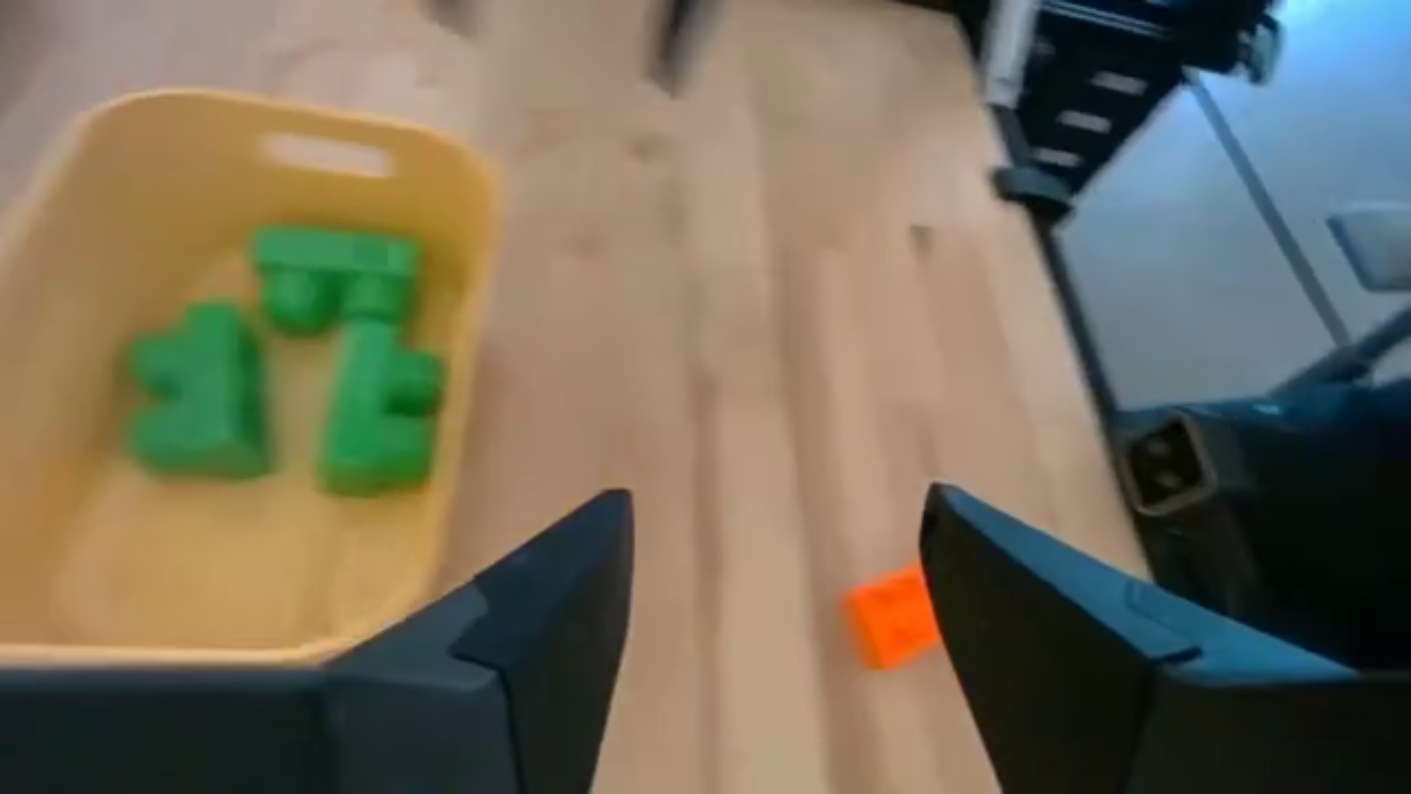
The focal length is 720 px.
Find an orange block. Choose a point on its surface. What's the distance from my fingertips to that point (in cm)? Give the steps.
Where the fingertips would meet: at (777, 529), depth ~ 11.0 cm
Orange block: at (889, 605), depth ~ 30.9 cm
Ahead = object depth - fingertip depth = 30.9 - 11.0 = 19.9 cm
Right of the fingertips ~ 6.7 cm
Down from the fingertips ~ 6.8 cm
Total distance = sqrt(ahead**2 + right**2 + down**2) = sqrt(19.9**2 + 6.7**2 + 6.8**2) = 22.1 cm
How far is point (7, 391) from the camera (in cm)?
22.7
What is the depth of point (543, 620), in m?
0.07
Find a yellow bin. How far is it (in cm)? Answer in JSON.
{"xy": [164, 572], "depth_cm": 25.6}
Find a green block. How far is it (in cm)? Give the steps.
Position in the image: (199, 433)
Edges: (199, 305), (199, 475)
Apparent size = 475 - 305 = 170 px
Physical size ~ 6.6 cm
Depth = focal length * physical size / apparent size = 720 * 6.6 / 170 = 28.0 cm
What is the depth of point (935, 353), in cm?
40.4
